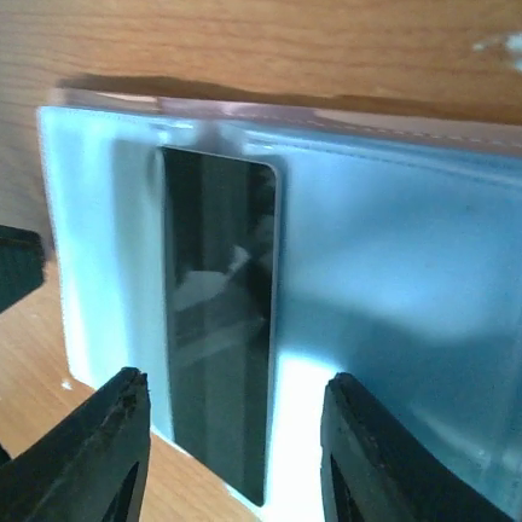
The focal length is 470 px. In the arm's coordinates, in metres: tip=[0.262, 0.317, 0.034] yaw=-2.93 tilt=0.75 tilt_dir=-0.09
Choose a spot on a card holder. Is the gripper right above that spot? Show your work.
Card holder: at (431, 268)
Where the gripper would land: (286, 359)
Error right in the picture ≈ 0.028 m
Error up in the picture ≈ 0.028 m
Picture right, in the arm's axes = (cos(yaw), sin(yaw)) = (cos(-2.93), sin(-2.93)) = (-0.978, -0.210)
Picture up, in the arm's axes = (-sin(yaw), cos(yaw)) = (0.210, -0.978)
Move = error right × picture right + error up × picture up = 0.028 × (-0.978, -0.210) + 0.028 × (0.210, -0.978) = (-0.022, -0.033) m
Target = tip + move = (0.262, 0.317) + (-0.022, -0.033) = (0.240, 0.284) m
Distance to move = √((-0.022)² + (-0.033)²) = 0.040 m
Lined up (within 0.02 m)? 0.040 ≥ 0.02, so no
